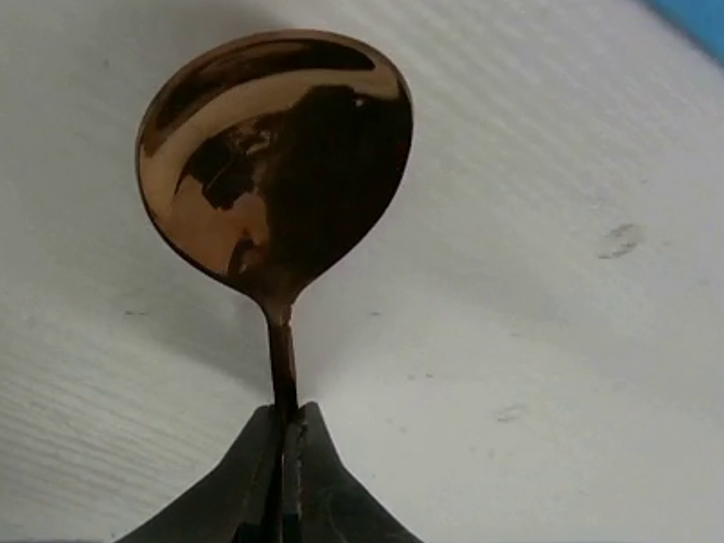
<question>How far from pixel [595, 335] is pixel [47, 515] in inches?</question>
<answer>approx 5.7 inches</answer>
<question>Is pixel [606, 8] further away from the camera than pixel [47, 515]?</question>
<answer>nope</answer>
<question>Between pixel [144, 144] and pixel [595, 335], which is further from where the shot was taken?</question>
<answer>Probably pixel [595, 335].</answer>
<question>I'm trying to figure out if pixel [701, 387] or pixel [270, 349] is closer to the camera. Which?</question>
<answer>Pixel [270, 349] is nearer.</answer>
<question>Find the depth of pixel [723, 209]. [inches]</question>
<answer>5.6 inches.</answer>
